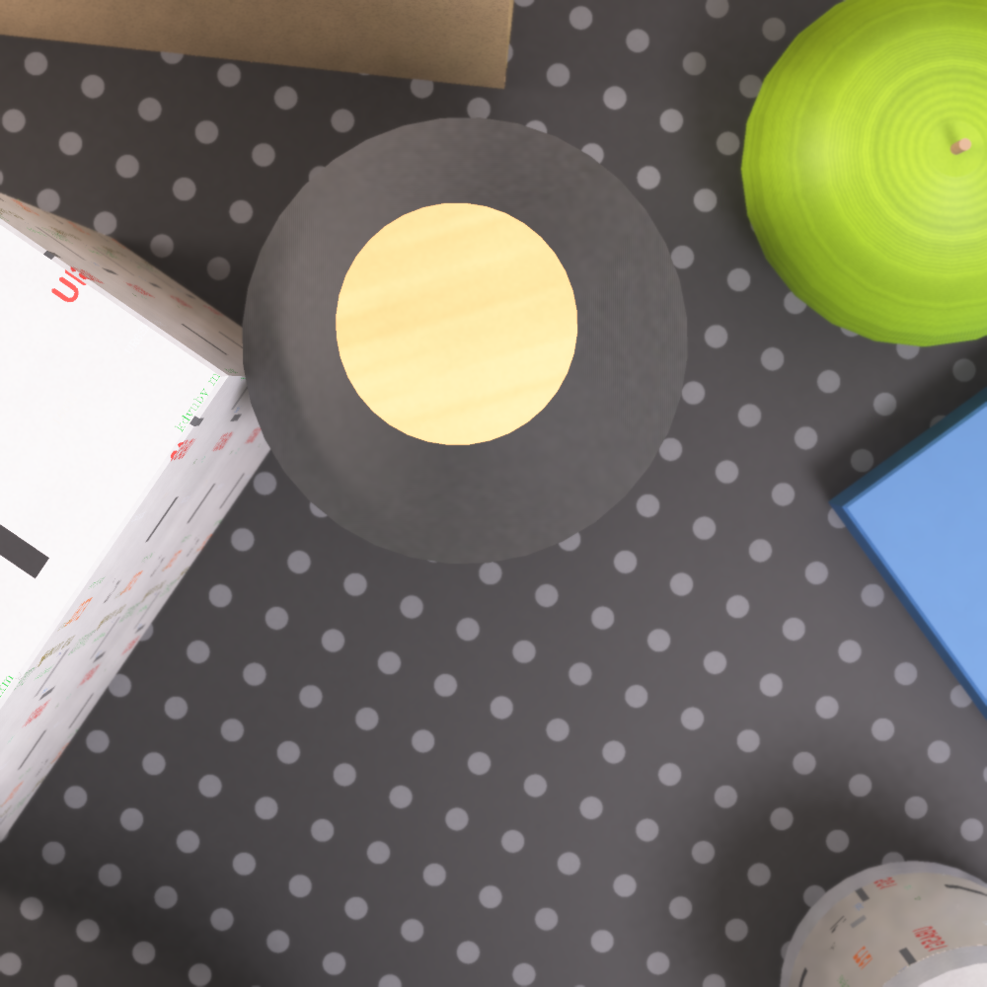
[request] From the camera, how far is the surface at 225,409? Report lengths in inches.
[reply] It's about 16.9 inches away.
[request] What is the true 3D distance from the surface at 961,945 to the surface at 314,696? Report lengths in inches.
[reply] It's about 6.9 inches.
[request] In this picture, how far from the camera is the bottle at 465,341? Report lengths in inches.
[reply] Somewhere near 12.1 inches.
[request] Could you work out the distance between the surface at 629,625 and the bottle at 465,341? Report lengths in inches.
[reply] Estimated: 12.2 inches.
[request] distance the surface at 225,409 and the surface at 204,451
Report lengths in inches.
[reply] About 0.7 inches, straight-line.
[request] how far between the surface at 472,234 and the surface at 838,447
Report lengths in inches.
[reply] Straight line: 12.4 inches.
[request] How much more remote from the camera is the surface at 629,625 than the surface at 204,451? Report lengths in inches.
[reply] Looks like 6.5 inches.
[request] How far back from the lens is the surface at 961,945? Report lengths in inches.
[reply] Estimated at 20.6 inches.
